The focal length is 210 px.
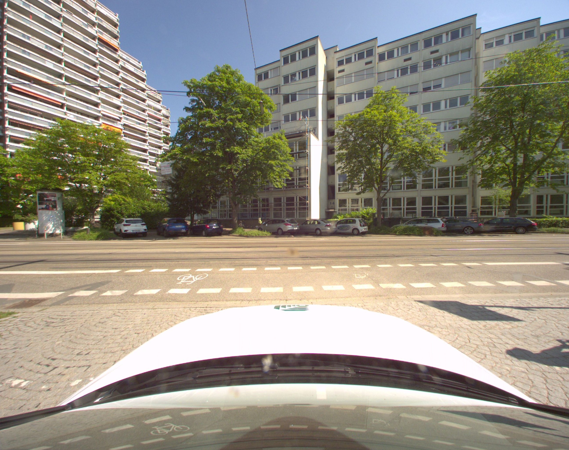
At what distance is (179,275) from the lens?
5995 mm

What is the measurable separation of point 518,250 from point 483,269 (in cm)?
530

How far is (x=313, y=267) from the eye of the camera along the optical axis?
6632mm

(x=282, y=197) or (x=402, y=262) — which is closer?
(x=402, y=262)

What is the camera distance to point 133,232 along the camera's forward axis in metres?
17.2

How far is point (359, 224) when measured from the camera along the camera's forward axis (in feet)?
59.3

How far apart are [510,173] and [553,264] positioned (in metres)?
20.7

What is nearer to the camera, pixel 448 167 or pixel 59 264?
pixel 59 264

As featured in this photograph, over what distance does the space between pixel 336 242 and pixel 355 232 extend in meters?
6.42

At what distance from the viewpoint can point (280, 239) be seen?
1487 centimetres

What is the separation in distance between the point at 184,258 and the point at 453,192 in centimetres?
3197

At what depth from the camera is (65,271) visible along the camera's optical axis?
6.57m

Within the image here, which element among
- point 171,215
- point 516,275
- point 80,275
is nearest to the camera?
point 516,275

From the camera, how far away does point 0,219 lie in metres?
30.5

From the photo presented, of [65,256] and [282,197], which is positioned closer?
[65,256]

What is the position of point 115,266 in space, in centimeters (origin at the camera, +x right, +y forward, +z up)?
(-584, 720, -142)

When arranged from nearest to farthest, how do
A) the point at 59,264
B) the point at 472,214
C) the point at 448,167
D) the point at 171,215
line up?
the point at 59,264 → the point at 171,215 → the point at 472,214 → the point at 448,167

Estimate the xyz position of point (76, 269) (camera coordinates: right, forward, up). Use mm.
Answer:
(-6789, 6835, -1462)

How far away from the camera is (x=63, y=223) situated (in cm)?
1928

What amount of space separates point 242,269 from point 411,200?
29.6m

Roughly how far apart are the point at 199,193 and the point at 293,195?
37.5 feet

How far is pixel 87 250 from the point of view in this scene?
10548 mm

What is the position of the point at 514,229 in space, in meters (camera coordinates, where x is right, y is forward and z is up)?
(19.27, 18.17, -0.51)
